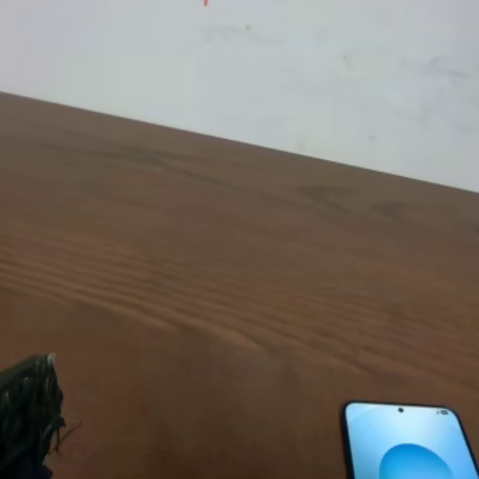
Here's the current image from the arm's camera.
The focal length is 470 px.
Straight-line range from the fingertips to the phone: two hundred fourteen millimetres.
